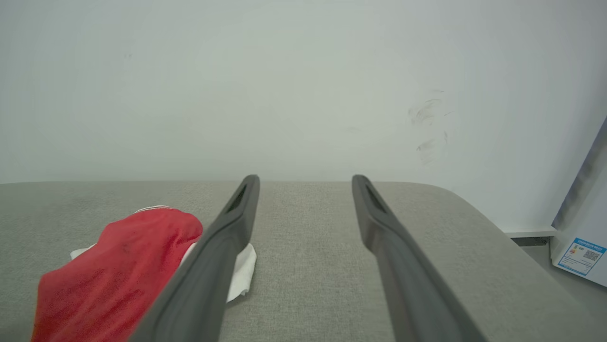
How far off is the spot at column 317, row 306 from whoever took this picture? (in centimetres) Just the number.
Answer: 23.0
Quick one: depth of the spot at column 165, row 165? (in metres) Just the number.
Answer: 0.656
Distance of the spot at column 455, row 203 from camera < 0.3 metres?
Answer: Nope
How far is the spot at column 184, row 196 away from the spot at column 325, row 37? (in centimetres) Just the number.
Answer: 45.4
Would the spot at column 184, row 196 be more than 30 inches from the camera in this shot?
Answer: Nope
